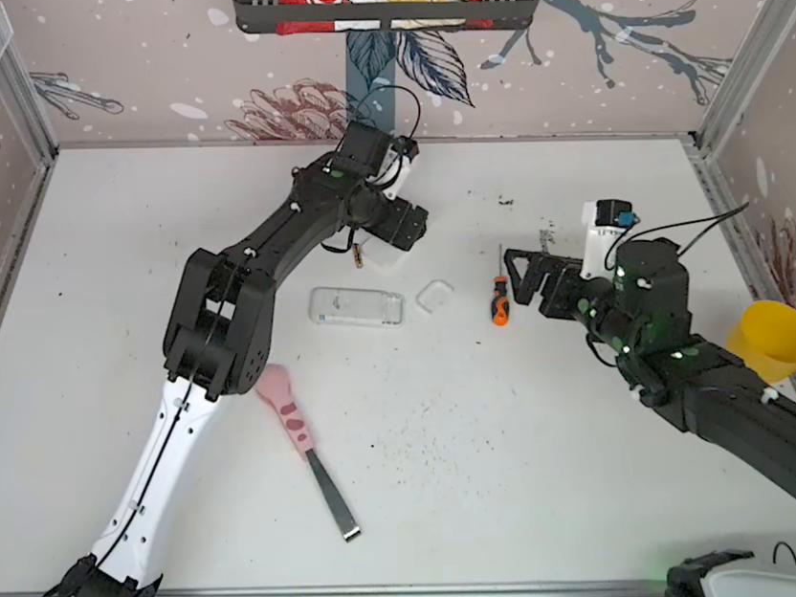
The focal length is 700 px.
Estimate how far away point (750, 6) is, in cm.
107.2
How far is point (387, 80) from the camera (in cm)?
119.7
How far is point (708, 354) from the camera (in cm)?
64.5
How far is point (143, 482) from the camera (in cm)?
66.6
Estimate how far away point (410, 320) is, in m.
1.009
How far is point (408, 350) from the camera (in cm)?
98.0
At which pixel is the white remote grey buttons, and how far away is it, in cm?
(329, 306), 100.6 cm
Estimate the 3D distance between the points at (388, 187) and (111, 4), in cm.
52.0
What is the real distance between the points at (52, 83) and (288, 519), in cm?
79.9
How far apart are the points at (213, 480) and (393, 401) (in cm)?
25.1
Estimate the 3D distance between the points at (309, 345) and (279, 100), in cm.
45.7
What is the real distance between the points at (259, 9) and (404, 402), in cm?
56.5
